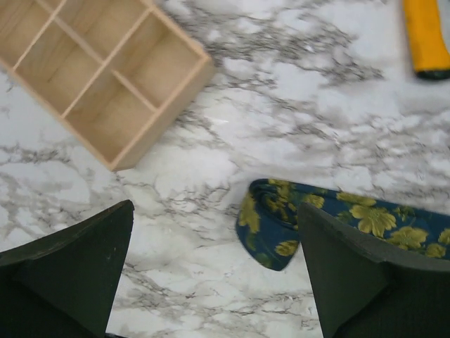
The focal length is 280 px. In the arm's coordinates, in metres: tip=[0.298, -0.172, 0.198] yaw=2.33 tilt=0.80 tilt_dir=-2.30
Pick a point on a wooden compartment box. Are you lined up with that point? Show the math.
Wooden compartment box: at (110, 65)
Going straight down, the gripper lands at: (235, 176)
Error right in the image ≈ -0.130 m
Error up in the image ≈ 0.122 m
Image right, in the arm's axes = (cos(yaw), sin(yaw)) = (cos(2.33), sin(2.33)) = (-0.688, 0.725)
Image up, in the arm's axes = (-sin(yaw), cos(yaw)) = (-0.725, -0.688)
Move = error right × image right + error up × image up = -0.130 × (-0.688, 0.725) + 0.122 × (-0.725, -0.688) = (0.001, -0.178) m
Target = tip + move = (0.298, -0.172) + (0.001, -0.178) = (0.299, -0.350) m
Distance to move = √(0.001² + (-0.178)²) = 0.178 m
Lined up (within 0.02 m)? 0.178 ≥ 0.02, so no
